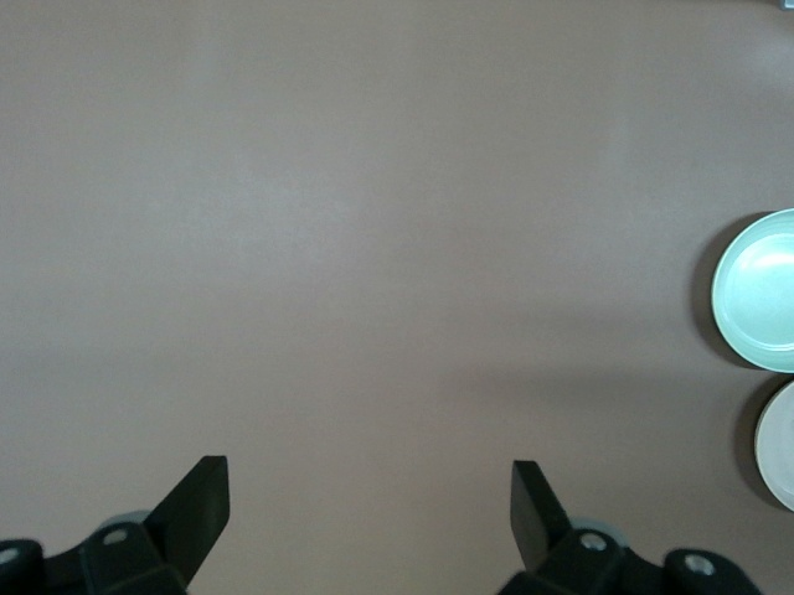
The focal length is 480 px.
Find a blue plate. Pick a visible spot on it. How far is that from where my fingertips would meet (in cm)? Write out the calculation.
Where the fingertips would meet: at (370, 484), depth ~ 16.4 cm
Blue plate: at (753, 278), depth ~ 59.0 cm
Ahead = object depth - fingertip depth = 59.0 - 16.4 = 42.6 cm
Right of the fingertips ~ 44.7 cm
Down from the fingertips ~ -9.3 cm
Straight-line distance = sqrt(ahead**2 + right**2 + down**2) = sqrt(42.6**2 + 44.7**2 + (-9.3)**2) = 62.4 cm
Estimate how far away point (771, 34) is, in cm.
57.2
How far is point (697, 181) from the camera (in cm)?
58.9
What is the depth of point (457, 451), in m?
0.626
